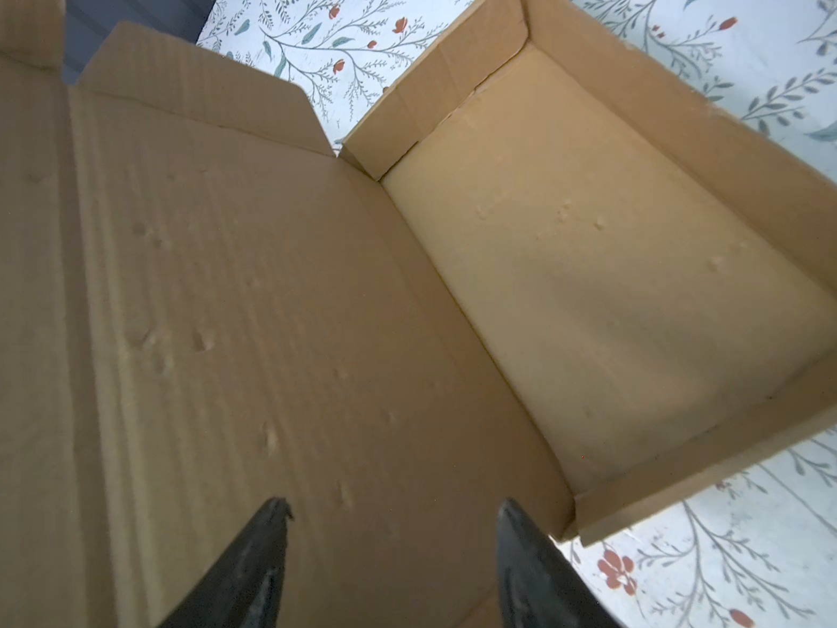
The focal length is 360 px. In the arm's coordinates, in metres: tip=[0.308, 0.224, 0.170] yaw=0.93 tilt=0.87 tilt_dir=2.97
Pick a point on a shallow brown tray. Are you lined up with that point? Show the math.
Shallow brown tray: pixel (617, 279)
Spot straight below the gripper: (476, 474)
Offset right in the picture ≈ 0.077 m
Offset up in the picture ≈ 0.100 m
Picture right, in the arm's axes = (cos(yaw), sin(yaw)) = (cos(0.93), sin(0.93)) = (0.598, 0.802)
Picture up, in the arm's axes = (-sin(yaw), cos(yaw)) = (-0.802, 0.598)
Move = offset right · picture right + offset up · picture up = 0.077 · (0.598, 0.802) + 0.100 · (-0.802, 0.598) = (-0.034, 0.122) m
Target = tip + move = (0.308, 0.224) + (-0.034, 0.122) = (0.274, 0.346) m
Length of the move = √((-0.034)² + 0.122²) = 0.127 m
Lined up (within 0.02 m)? 0.127 ≥ 0.02, so no
